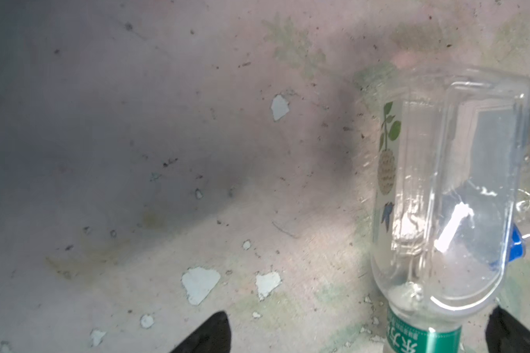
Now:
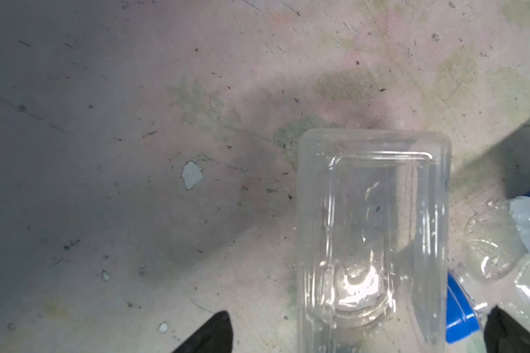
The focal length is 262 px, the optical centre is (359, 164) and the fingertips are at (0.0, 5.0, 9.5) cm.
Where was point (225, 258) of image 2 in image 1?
[303, 187]
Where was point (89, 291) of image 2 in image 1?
[183, 207]
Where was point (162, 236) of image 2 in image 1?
[251, 162]
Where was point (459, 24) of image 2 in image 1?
out of view
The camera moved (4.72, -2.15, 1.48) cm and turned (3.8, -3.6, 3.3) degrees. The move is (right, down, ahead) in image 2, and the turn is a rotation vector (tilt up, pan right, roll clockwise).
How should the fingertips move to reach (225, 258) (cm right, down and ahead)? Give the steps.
In image 1: (303, 187)
Lens distortion: small
Without the rotation = (303, 187) rotated by (-3.8, 3.6, -3.3) degrees = (322, 207)
Parallax in x = 322 - 225 = 97 px
Pixels from centre = 322 - 359 = -37 px
Depth = (focal length · move right - pixels from centre · move ahead) / parallax = (262 · 4.72 - (-37) · 1.48) / 97 = (1236.64 - (-54.76)) / 97 = 1291.4 / 97 = 13.3 cm
Right of the camera ≈ -6.7 cm
Down from the camera ≈ 4.4 cm
From the fingertips = (right, down, depth) - fingertips = (-6.7, 4.4, 13.3) - (0.0, 5.0, 9.5) = (-6.7, -0.6, 3.8) cm
Between the fingers? no
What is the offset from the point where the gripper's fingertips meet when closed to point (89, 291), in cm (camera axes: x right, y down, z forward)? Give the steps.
In image 1: (183, 207)
Lens distortion: small
Without the rotation = (183, 207) rotated by (-3.8, 3.6, -3.3) degrees = (207, 232)
Parallax in x = 207 - 89 = 118 px
Pixels from centre = 207 - 359 = -152 px
Depth = (focal length · move right - pixels from centre · move ahead) / parallax = (262 · 4.72 - (-152) · 1.48) / 118 = (1236.64 - (-224.96)) / 118 = 1461.6 / 118 = 12.4 cm
Right of the camera ≈ -12.8 cm
Down from the camera ≈ 5.6 cm
From the fingertips = (right, down, depth) - fingertips = (-12.8, 5.6, 12.4) - (0.0, 5.0, 9.5) = (-12.8, 0.6, 2.9) cm
Between the fingers? no
